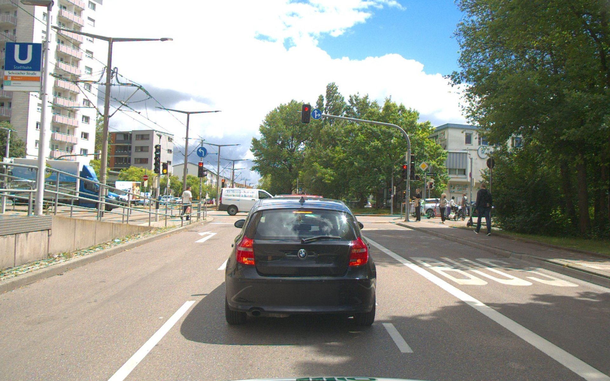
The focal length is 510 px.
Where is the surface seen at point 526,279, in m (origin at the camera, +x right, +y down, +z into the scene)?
(4.01, 1.62, 9.49)

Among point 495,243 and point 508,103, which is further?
point 495,243

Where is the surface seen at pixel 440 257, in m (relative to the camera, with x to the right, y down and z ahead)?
(3.25, 1.66, 12.73)

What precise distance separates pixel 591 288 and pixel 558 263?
2.46m

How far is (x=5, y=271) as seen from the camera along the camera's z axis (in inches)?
326

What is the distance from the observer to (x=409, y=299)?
301 inches

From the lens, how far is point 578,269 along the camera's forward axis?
1020 centimetres

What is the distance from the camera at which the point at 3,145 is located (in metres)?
60.3

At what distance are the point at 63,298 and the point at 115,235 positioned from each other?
684 cm

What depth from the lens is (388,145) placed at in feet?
189

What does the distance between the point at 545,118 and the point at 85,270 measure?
14753 mm

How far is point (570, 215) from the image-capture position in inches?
811

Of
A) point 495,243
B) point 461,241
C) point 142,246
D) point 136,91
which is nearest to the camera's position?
point 142,246

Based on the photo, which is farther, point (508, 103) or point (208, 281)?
point (508, 103)

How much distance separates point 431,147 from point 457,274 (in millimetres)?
50934

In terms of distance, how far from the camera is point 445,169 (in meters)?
57.1

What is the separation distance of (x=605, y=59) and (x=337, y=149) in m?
51.4

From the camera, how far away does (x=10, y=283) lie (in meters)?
7.63

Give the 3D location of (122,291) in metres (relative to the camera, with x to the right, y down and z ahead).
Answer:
(-2.81, 1.49, 7.69)

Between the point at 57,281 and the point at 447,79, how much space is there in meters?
13.0

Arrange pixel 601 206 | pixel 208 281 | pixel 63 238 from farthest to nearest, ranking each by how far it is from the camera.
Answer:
pixel 601 206
pixel 63 238
pixel 208 281

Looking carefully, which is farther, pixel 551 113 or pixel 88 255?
pixel 551 113

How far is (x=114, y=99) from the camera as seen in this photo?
24371 millimetres
